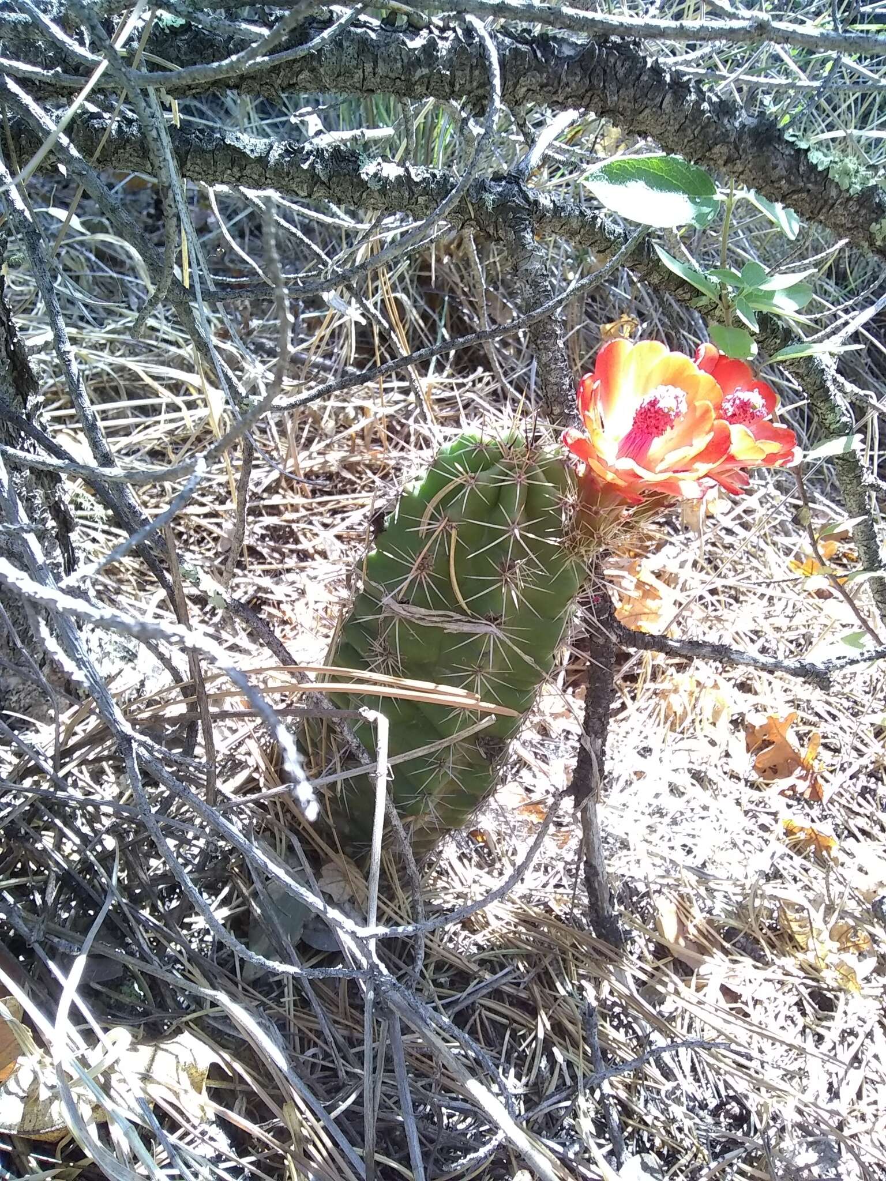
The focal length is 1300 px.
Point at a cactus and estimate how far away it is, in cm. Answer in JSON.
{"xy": [455, 625], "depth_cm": 44.7}
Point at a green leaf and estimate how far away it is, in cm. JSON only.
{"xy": [654, 190], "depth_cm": 38.6}
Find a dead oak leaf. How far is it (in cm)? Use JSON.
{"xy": [784, 756], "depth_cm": 58.8}
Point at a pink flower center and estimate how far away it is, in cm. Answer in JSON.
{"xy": [652, 421], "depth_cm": 40.4}
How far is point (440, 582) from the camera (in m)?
0.452
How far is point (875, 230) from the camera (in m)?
0.431
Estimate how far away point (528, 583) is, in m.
0.436
